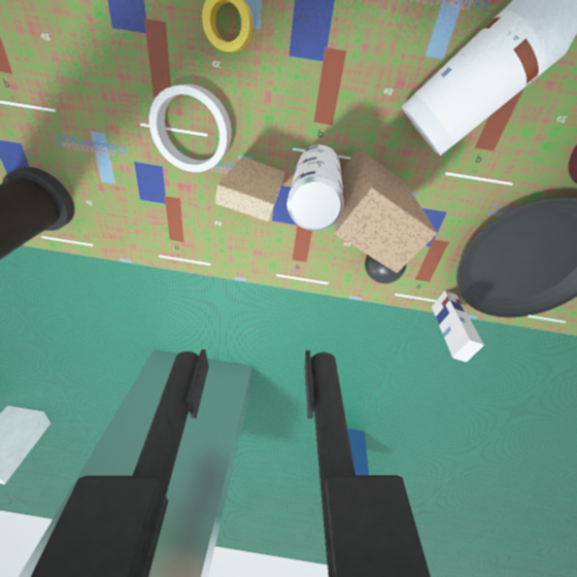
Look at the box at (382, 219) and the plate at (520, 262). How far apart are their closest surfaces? ~118mm
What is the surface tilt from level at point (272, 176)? ~90°
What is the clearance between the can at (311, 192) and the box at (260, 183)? ~17mm
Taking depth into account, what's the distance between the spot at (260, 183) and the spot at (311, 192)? ~87mm
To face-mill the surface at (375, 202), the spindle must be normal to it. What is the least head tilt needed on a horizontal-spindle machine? ~90°
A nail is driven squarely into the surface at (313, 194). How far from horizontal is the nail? ~90°
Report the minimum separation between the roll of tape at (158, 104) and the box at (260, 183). ~19mm
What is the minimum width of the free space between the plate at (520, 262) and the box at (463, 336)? ~5mm
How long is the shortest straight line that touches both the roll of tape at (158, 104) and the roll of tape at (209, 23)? ~44mm
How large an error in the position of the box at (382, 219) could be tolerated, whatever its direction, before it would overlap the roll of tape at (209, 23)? ~162mm
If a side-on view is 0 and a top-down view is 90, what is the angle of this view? ~53°
